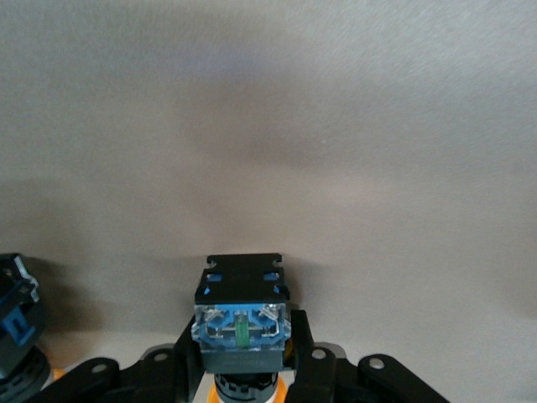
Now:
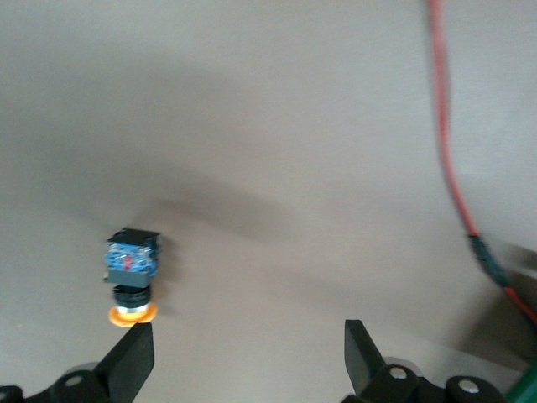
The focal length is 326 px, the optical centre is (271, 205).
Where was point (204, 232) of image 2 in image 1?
[107, 232]
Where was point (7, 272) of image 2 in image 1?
out of view
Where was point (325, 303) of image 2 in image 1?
[382, 305]
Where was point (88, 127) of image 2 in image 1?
out of view
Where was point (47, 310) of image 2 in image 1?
out of view
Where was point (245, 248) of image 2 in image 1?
[202, 244]
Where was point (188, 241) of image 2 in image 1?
[83, 255]
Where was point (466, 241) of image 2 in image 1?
out of view
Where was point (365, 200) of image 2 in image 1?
[445, 76]
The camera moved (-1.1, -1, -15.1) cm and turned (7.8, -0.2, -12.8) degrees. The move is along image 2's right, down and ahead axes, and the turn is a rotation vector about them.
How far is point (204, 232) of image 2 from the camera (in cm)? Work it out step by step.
Same point in image 1: (107, 232)
Lens distortion: small
Corrected for the turn = (107, 232) rotated by (-7.8, 0.2, 12.8) degrees = (99, 239)
Shift in x = 99 - 204 = -105 px
Pixels from centre = 99 - 271 = -172 px
Depth = (focal length * move right - pixels from centre * move ahead) / shift = (326 * (-1.1) - (-172) * (-15.1)) / (-105) = (-358.6 - 2597.2) / (-105) = -2955.8 / (-105) = 28.2 cm
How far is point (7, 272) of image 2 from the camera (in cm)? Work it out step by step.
Same point in image 1: out of view, so can't triangulate
Estimated depth: about 29.9 cm
